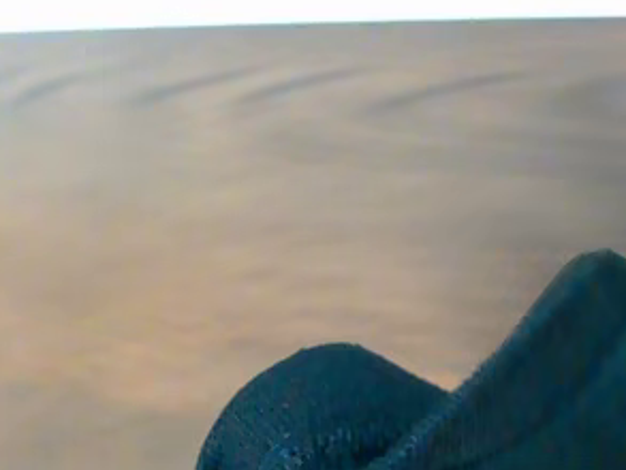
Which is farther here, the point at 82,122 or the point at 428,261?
the point at 82,122

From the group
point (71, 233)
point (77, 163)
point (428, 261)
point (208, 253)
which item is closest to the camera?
point (428, 261)

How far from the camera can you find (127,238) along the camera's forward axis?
1.618 ft

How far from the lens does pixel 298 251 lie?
0.461m

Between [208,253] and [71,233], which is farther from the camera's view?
[71,233]

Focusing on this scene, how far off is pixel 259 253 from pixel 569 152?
0.215 metres

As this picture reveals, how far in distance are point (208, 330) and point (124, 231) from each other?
0.111 m

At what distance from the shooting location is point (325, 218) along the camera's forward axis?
472mm

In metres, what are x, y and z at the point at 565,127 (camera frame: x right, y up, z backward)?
(0.170, 0.072, -0.481)

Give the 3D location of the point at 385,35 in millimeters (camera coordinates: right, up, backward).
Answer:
(57, 157, -565)

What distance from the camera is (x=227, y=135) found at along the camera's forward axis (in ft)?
1.752

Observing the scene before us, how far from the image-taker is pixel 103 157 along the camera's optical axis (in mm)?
545

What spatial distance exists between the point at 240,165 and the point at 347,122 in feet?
0.277

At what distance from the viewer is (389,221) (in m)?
0.462

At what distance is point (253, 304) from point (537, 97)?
9.74 inches

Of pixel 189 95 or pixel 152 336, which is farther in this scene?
pixel 189 95

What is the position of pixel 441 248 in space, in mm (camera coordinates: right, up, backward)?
(80, -9, -443)

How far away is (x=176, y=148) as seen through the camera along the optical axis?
0.535 meters

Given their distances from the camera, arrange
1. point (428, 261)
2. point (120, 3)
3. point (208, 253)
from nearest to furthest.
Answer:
point (428, 261) < point (208, 253) < point (120, 3)

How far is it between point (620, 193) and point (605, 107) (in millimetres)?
72

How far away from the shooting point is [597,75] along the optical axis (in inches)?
19.78

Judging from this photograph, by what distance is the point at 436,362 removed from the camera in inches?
15.71

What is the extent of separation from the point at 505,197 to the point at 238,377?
0.206 meters
